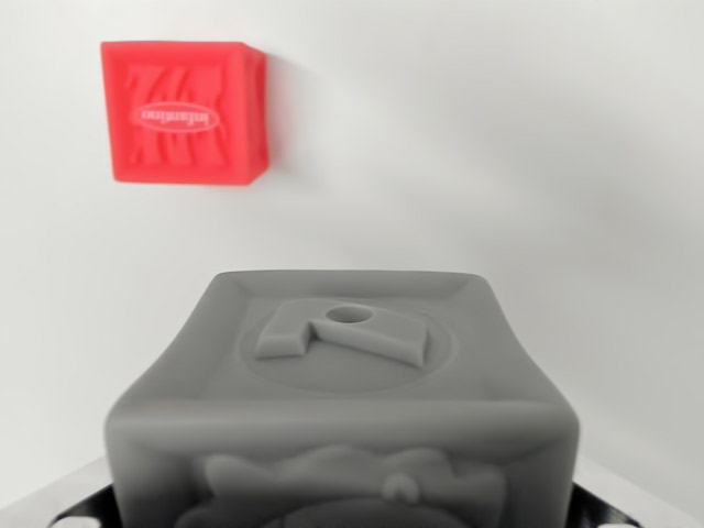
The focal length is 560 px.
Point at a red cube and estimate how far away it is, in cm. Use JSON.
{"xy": [184, 101], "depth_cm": 21.5}
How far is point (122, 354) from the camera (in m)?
0.301
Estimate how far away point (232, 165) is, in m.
0.221
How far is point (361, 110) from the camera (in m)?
0.264
